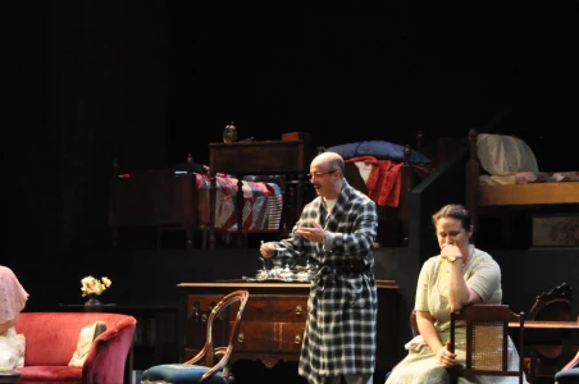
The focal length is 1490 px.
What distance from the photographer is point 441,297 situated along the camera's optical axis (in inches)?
263

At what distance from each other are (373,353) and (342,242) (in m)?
0.63

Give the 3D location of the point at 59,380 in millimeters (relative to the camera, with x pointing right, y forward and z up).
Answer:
(-1247, 8038, -1026)

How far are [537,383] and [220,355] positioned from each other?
230 cm

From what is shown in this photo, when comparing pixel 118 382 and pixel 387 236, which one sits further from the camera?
pixel 387 236

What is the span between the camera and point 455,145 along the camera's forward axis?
10955 mm

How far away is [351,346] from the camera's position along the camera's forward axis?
25.8 feet

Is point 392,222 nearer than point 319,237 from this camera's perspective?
No

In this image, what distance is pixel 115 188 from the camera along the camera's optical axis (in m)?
11.5

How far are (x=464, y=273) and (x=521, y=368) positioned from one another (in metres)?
0.53

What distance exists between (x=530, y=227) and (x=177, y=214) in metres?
2.62

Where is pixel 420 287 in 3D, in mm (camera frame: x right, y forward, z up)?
(593, 6797, -432)

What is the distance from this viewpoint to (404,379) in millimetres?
6637

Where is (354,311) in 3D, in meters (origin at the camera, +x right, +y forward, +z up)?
(0.34, 7.92, -0.63)

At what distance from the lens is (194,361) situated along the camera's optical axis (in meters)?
7.98

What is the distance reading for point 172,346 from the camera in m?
10.7

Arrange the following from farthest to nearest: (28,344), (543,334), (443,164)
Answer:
(443,164) > (28,344) > (543,334)

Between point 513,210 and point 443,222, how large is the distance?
13.6ft

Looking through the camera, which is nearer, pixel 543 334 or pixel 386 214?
pixel 543 334

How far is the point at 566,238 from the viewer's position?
10.1 meters

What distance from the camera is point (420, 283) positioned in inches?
268

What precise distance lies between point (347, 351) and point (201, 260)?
3070mm

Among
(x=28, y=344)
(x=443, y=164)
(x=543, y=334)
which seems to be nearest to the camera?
(x=543, y=334)
